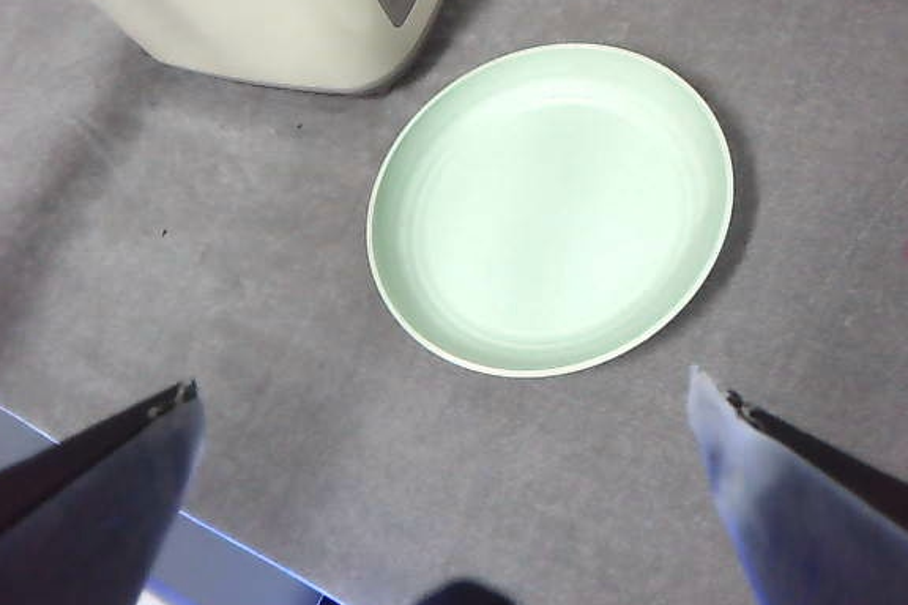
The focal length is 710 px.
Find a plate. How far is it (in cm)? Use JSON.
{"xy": [552, 205], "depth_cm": 39.5}
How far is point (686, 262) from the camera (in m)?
0.351
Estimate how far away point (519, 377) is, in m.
0.347
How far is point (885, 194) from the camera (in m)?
0.346
